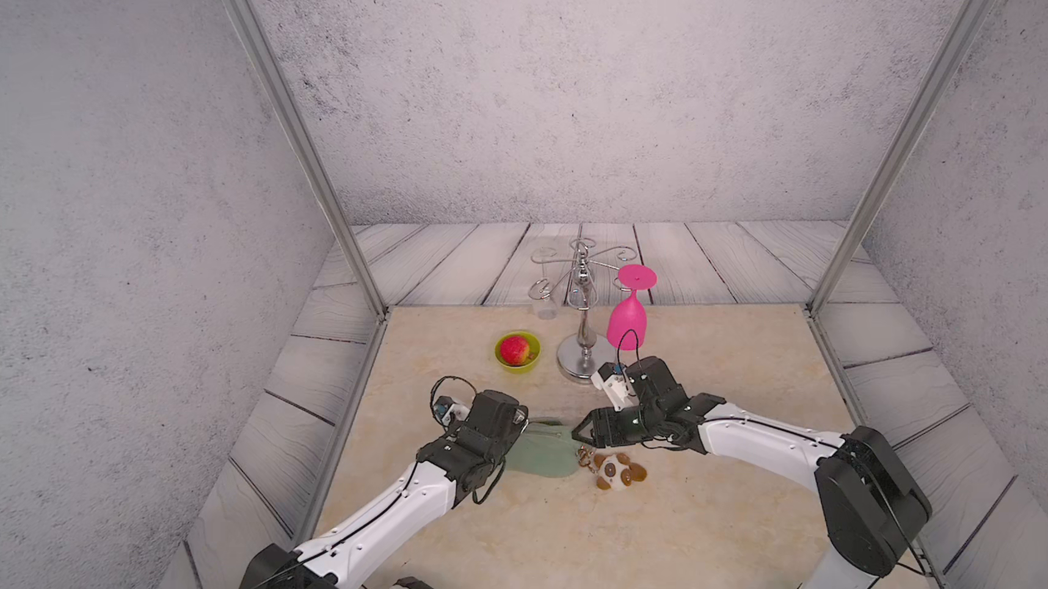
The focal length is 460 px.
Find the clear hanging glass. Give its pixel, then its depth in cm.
(546, 303), 106.3 cm
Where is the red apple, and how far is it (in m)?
(513, 349), 1.068 m
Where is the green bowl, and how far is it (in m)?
(534, 346), 1.099 m
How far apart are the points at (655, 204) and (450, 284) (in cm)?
56.3
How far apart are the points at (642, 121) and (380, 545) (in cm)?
84.2
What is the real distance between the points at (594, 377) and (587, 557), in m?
0.32
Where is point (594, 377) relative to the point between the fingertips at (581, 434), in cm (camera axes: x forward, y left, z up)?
-2.2, -2.3, 10.8
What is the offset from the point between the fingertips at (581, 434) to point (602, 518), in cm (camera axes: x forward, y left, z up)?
1.9, -4.0, -16.3
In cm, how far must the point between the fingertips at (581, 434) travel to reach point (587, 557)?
21.7
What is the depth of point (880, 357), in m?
1.02
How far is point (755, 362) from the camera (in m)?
1.12
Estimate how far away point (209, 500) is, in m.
0.69
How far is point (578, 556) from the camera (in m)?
0.83
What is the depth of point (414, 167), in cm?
97.3
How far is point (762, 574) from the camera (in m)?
0.81
